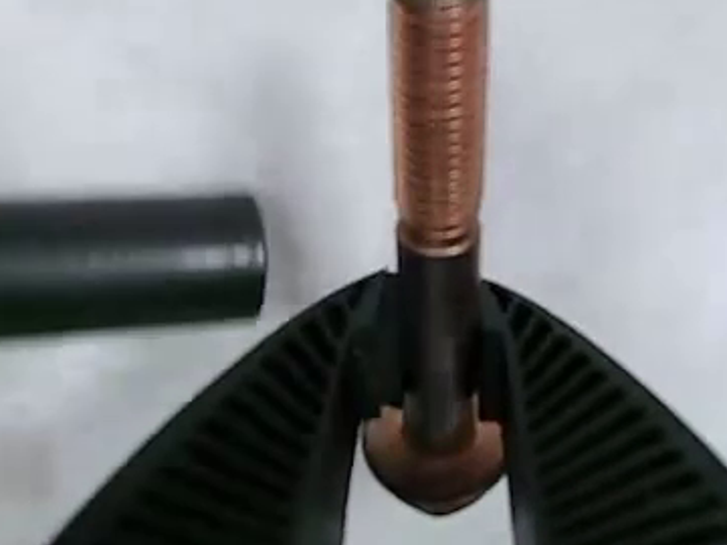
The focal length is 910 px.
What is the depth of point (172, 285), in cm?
11.7
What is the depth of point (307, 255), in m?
0.14
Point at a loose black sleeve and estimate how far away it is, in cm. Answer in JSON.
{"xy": [110, 263], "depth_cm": 11.3}
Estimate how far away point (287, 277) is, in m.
0.14
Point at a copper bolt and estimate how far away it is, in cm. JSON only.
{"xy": [439, 105], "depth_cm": 9.8}
